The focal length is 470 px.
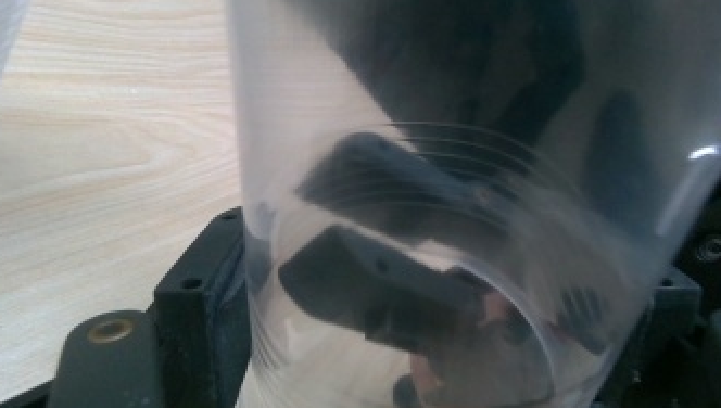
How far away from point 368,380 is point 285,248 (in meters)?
0.024

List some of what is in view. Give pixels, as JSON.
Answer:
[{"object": "cup", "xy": [504, 163]}]

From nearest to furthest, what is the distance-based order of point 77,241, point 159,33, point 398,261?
point 398,261 → point 77,241 → point 159,33

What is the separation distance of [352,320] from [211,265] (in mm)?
25

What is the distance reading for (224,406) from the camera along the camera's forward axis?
0.245ft

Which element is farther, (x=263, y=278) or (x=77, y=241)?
(x=77, y=241)

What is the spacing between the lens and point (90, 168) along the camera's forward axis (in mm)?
210

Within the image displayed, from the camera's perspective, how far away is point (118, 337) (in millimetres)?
65

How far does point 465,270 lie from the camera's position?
0.070m

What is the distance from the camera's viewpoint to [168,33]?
1.063ft

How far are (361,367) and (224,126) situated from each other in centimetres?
25.4

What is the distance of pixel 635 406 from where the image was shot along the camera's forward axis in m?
0.077

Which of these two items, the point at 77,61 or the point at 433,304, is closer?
the point at 433,304

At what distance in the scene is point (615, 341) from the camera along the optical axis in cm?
7.4

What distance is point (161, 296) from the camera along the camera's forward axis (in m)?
0.069

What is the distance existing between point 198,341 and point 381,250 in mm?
30

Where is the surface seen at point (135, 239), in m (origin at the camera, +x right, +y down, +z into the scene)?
(-0.097, 0.016, 0.203)

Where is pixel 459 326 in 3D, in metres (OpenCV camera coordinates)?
(0.015, 0.018, 0.070)
